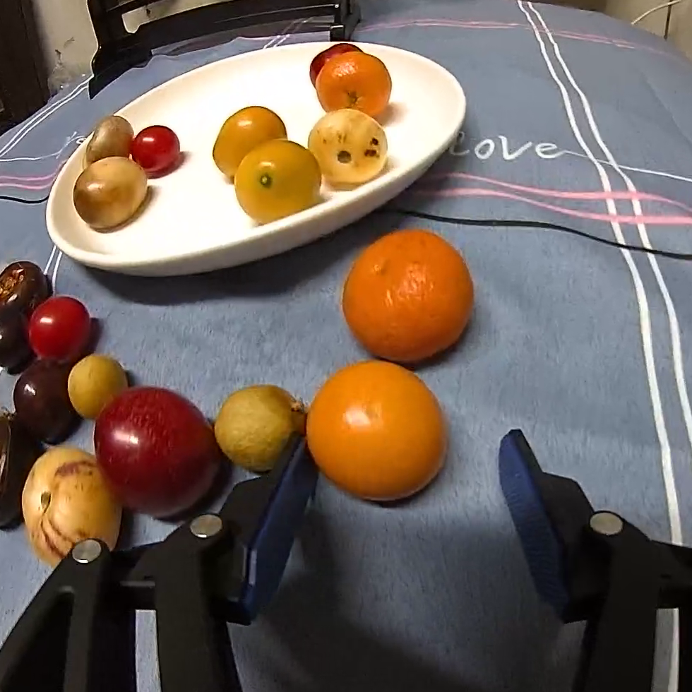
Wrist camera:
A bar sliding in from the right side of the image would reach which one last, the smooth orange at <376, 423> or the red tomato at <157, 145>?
the red tomato
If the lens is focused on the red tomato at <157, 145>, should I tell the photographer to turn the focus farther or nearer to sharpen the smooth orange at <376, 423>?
nearer
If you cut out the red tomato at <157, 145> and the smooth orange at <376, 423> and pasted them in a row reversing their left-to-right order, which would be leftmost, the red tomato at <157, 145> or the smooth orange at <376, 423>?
the smooth orange
